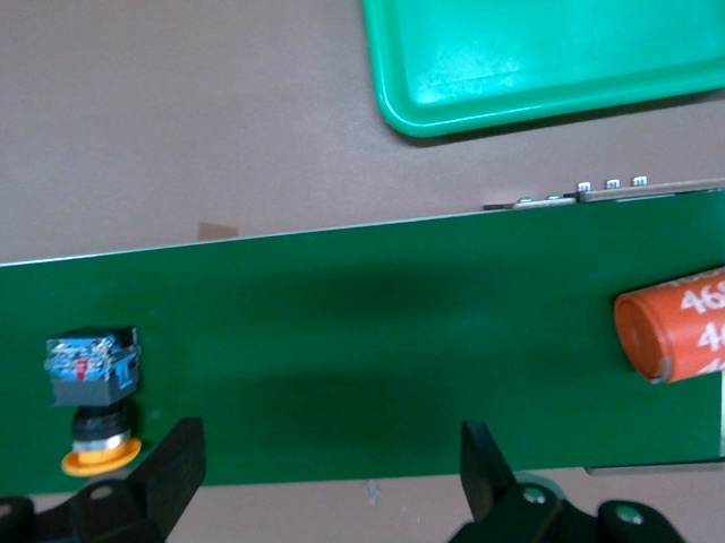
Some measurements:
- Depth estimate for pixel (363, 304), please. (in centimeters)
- It's about 24 cm away.
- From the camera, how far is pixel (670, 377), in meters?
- Its depth is about 0.20 m.
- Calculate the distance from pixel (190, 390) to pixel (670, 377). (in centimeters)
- It comes to 25 cm.
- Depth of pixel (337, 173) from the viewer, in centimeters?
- Roughly 30 cm.
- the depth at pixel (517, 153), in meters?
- 0.29 m from the camera.
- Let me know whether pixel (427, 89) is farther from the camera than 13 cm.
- Yes.
